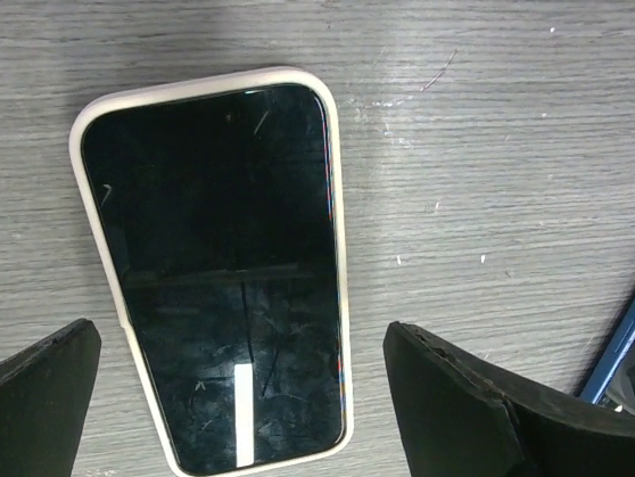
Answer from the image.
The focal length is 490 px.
- How far should the jaws open to grab the cream-cased phone in millimeters? Roughly is fine.
= 76
- the depth at the grey table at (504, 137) in millimeters? Roughly is fine.
= 165
- Work out how far the cream-cased phone is from the camera's viewpoint. (in millimeters) Roughly is fine.
= 158
